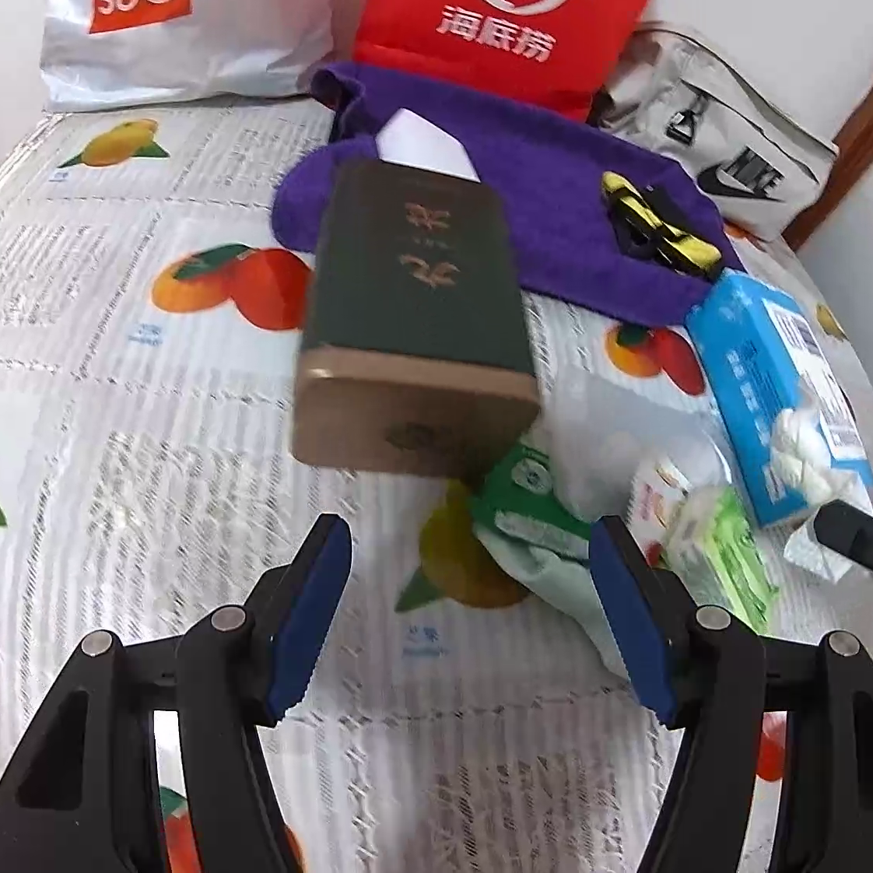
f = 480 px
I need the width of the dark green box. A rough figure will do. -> 74 mm
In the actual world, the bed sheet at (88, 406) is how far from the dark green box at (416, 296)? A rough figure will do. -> 142 mm
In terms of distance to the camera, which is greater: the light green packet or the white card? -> The white card
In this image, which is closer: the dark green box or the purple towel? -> The dark green box
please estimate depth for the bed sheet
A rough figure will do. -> 149 mm
